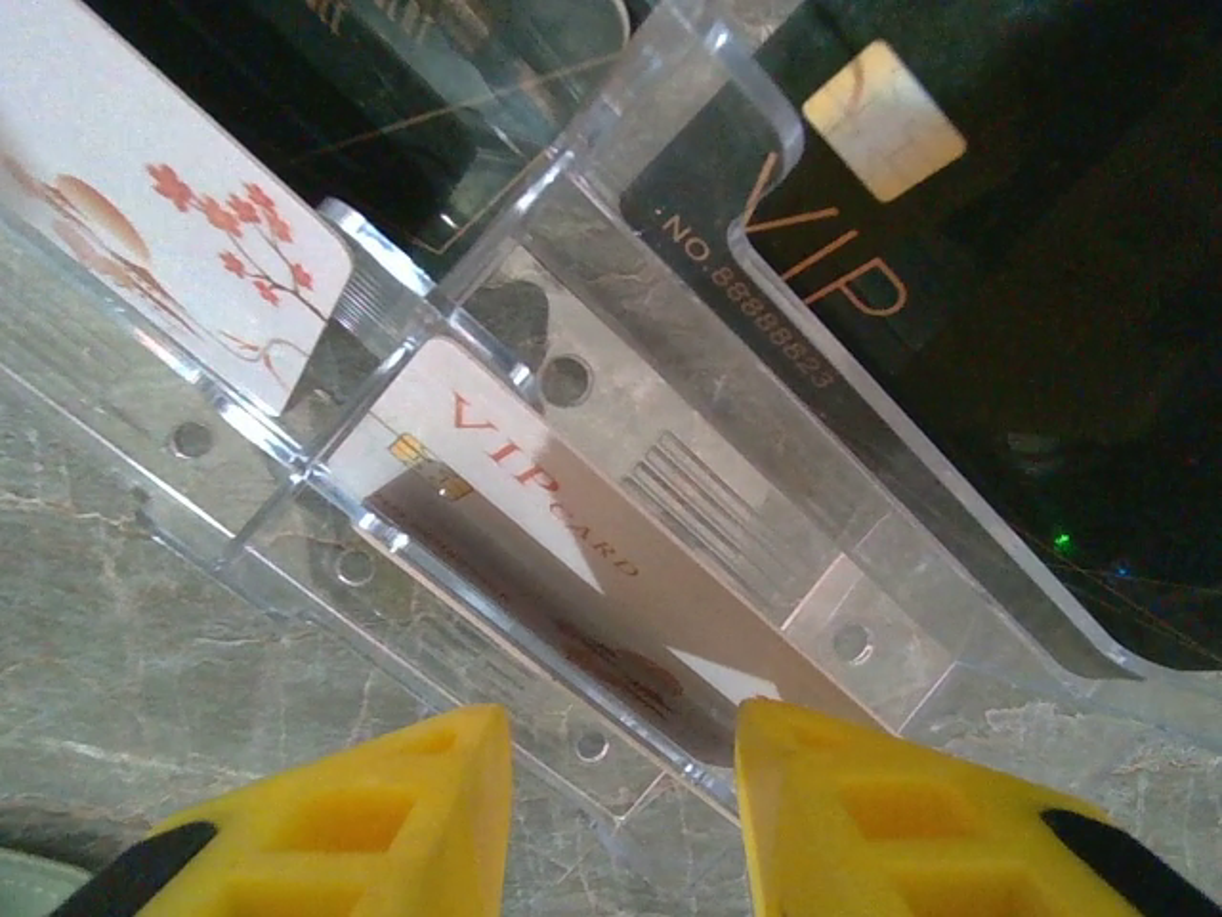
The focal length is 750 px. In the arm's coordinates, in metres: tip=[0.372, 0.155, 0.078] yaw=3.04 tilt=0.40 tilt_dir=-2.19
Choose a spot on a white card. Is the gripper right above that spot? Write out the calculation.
White card: pixel (176, 243)
Where the gripper would land: (558, 593)
Offset right in the image ≈ -0.051 m
Offset up in the image ≈ 0.060 m
Image right, in the arm's axes = (cos(yaw), sin(yaw)) = (cos(3.04), sin(3.04)) = (-0.995, 0.101)
Image up, in the arm's axes = (-sin(yaw), cos(yaw)) = (-0.101, -0.995)
Move = offset right * image right + offset up * image up = -0.051 * (-0.995, 0.101) + 0.060 * (-0.101, -0.995) = (0.045, -0.065) m
New position = tip + move = (0.372, 0.155) + (0.045, -0.065) = (0.417, 0.090) m
Length of the move = sqrt(0.045^2 + (-0.065)^2) = 0.079 m
Lined up (within 0.02 m)? 0.079 >= 0.02, so no
